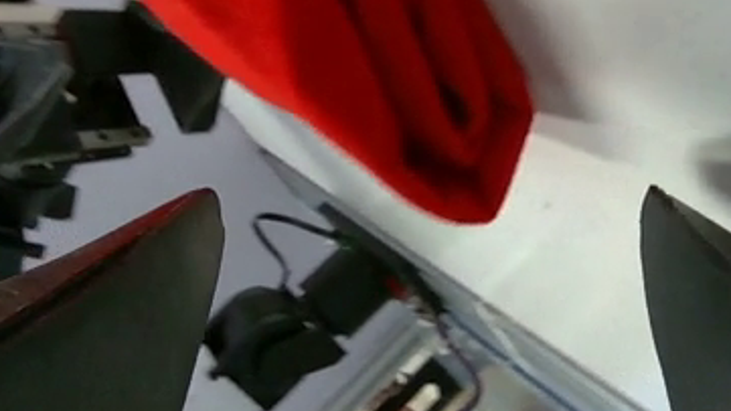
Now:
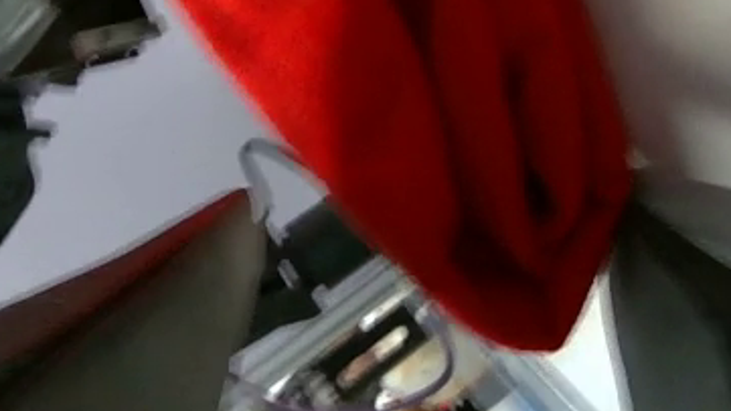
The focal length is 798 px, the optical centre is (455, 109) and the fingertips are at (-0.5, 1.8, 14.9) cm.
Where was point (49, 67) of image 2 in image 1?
[58, 153]
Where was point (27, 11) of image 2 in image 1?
[49, 72]
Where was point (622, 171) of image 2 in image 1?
[521, 93]
